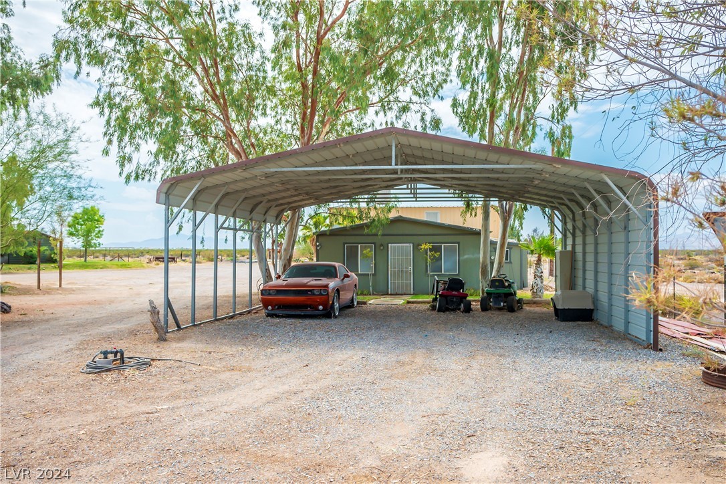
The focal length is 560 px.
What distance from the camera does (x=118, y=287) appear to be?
2450 cm

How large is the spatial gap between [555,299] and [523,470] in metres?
10.0

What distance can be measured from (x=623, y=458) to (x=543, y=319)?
9.37 meters

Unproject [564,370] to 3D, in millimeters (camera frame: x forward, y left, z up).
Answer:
(7805, -2818, -1790)

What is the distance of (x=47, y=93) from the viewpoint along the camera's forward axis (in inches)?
518

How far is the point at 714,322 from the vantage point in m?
3.54

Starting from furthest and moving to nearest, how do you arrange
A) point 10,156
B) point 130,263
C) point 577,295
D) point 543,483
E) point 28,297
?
point 130,263, point 28,297, point 10,156, point 577,295, point 543,483

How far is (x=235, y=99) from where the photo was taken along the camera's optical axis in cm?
1689

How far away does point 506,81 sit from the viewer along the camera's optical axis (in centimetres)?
1739

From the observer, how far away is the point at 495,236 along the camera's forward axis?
30328 millimetres

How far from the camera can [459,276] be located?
74.1ft

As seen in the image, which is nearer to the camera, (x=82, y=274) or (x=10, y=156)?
(x=10, y=156)

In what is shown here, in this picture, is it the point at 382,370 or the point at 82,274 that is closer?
the point at 382,370

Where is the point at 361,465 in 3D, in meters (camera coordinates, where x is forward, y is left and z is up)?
(4.30, 0.01, -1.72)

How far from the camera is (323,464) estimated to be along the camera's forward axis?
14.2 feet

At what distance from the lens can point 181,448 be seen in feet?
15.2

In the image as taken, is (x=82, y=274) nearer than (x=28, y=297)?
No

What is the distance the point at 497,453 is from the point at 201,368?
187 inches

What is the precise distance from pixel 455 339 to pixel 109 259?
185ft

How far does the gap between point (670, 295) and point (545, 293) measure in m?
21.7

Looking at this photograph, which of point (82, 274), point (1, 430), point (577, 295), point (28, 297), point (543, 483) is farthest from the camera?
point (82, 274)

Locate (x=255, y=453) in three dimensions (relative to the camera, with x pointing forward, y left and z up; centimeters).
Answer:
(454, 88, -172)

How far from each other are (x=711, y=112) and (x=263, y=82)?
15878 millimetres
